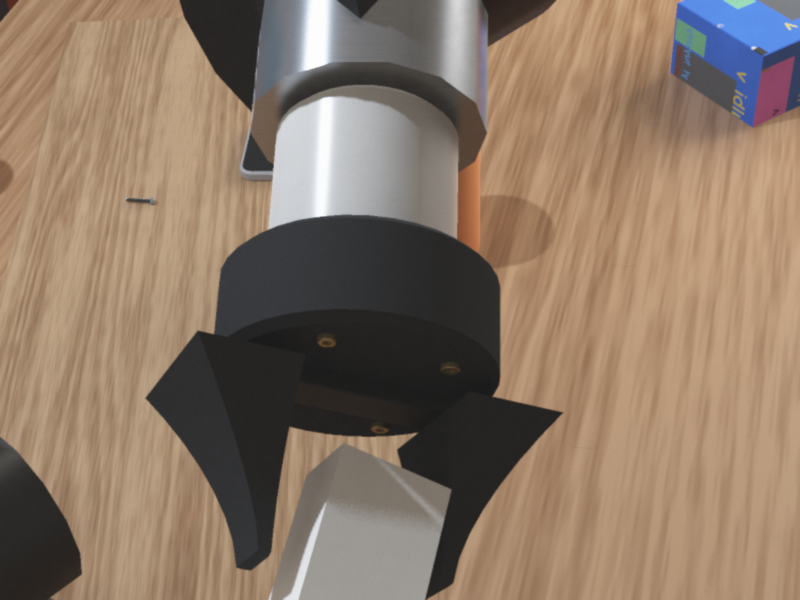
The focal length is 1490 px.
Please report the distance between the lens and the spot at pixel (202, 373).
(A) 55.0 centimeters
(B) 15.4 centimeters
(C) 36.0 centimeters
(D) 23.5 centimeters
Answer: C
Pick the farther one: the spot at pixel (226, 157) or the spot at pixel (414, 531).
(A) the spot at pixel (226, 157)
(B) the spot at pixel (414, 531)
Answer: A
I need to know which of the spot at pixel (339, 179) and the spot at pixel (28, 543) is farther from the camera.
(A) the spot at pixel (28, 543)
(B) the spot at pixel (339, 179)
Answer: A
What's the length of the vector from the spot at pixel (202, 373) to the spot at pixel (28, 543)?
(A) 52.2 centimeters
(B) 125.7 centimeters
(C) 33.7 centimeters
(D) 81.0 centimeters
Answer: C
